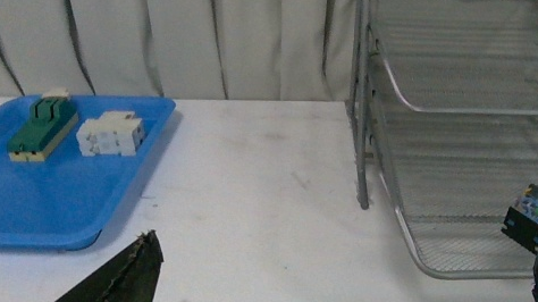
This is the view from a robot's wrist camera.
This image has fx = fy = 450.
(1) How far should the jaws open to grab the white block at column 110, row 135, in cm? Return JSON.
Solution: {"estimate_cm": 8.5}
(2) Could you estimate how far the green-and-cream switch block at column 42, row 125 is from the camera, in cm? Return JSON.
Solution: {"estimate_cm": 62.5}
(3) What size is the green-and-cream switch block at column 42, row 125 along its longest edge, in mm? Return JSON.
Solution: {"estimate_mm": 117}
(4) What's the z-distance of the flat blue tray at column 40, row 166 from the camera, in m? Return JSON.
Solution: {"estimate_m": 0.588}
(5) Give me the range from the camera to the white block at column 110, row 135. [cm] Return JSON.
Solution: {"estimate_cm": 60.2}
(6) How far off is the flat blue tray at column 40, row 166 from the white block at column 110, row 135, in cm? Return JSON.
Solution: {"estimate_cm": 9.7}
